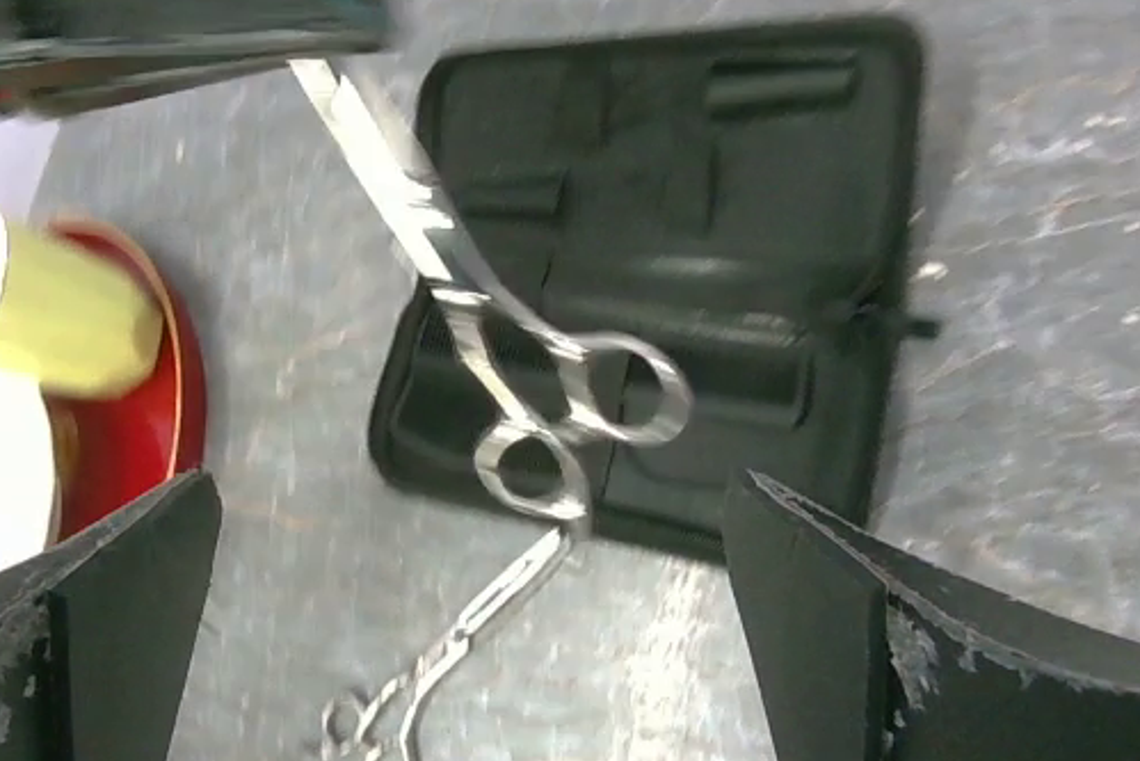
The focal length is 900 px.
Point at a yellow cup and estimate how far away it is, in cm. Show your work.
Position in the image: (12, 298)
Edges: (23, 373), (52, 239)
Size in the image = sqrt((52 - 23)^2 + (373 - 239)^2) = 137 px
True size: about 7.2 cm
Depth = focal length * true size / size in the image = 900 * 7.2 / 137 = 47.3 cm
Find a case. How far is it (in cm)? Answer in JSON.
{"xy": [697, 195], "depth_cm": 36.0}
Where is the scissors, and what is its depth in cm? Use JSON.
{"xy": [398, 174], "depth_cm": 20.1}
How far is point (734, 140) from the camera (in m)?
0.352
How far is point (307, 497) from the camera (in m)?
0.455
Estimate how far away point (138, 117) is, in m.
0.611
